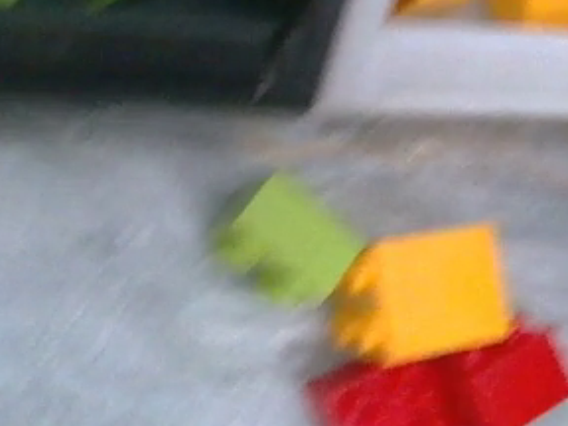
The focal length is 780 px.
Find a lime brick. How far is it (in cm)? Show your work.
Position in the image: (286, 237)
Edges: (237, 202), (336, 286)
Apparent size = sqrt((336 - 237)^2 + (286 - 202)^2) = 130 px
Real size: about 3.4 cm
Distance from the camera = focal length * real size / apparent size = 780 * 3.4 / 130 = 20.4 cm
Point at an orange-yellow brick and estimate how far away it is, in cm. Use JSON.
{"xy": [425, 292], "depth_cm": 20.9}
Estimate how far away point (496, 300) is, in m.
0.215
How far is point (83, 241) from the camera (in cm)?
21.7
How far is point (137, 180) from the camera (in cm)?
22.5
